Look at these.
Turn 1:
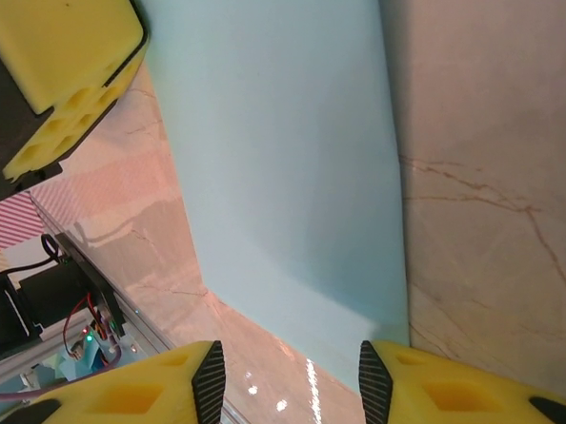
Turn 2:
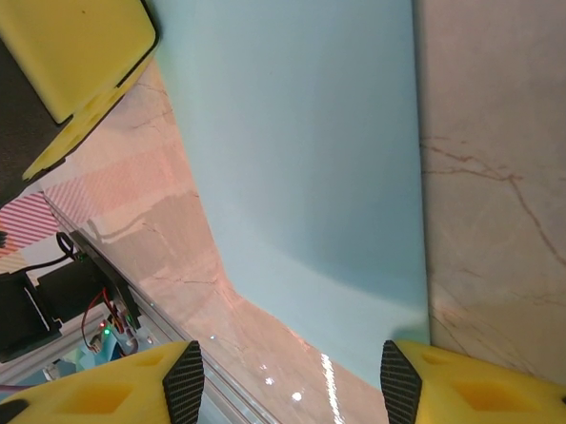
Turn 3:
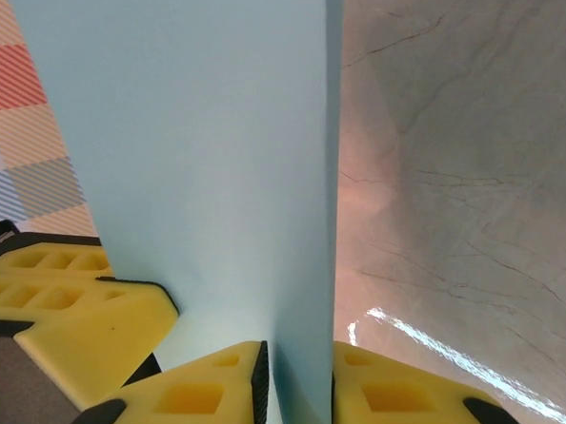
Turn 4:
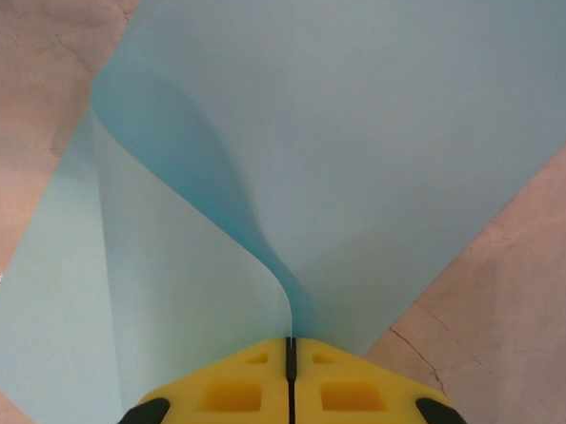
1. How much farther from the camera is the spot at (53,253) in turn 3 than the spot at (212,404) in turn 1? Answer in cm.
5.1 cm
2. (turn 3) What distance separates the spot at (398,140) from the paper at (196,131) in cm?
Around 9.7 cm
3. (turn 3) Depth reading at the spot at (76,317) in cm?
Around 10.3 cm
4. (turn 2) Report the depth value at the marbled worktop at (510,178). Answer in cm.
Around 5.6 cm
